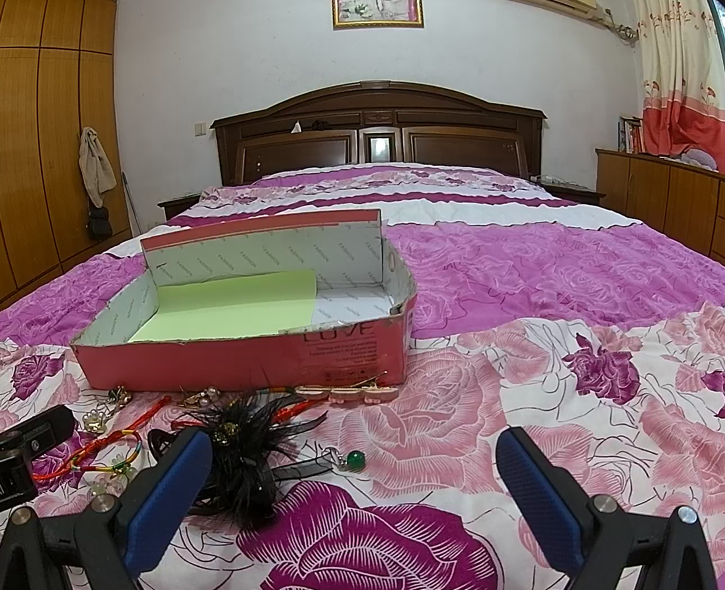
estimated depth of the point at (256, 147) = 190.5 centimetres.
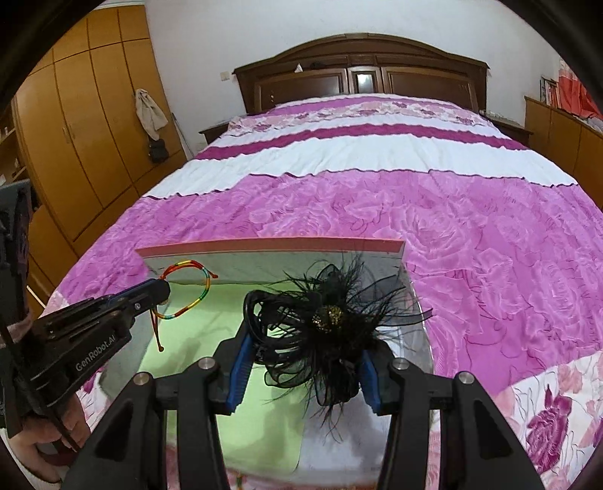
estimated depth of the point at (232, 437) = 14.3 centimetres.
